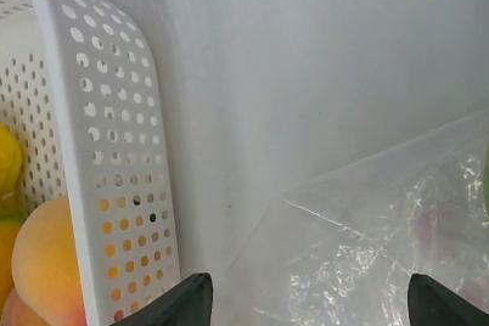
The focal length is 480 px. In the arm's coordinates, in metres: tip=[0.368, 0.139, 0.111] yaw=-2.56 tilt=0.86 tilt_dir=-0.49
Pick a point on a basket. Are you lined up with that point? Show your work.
Basket: pixel (23, 49)
Spot straight below the gripper: (407, 237)
Error right in the image ≈ -0.279 m
Error up in the image ≈ 0.118 m
Image right, in the arm's axes = (cos(yaw), sin(yaw)) = (cos(-2.56), sin(-2.56)) = (-0.836, -0.549)
Image up, in the arm's axes = (-sin(yaw), cos(yaw)) = (0.549, -0.836)
Move = error right · image right + error up · image up = -0.279 · (-0.836, -0.549) + 0.118 · (0.549, -0.836) = (0.298, 0.055) m
New position = tip + move = (0.368, 0.139) + (0.298, 0.055) = (0.666, 0.194) m
Length of the move = √(0.298² + 0.055²) = 0.303 m
Lined up (within 0.02 m)? 0.303 ≥ 0.02, so no
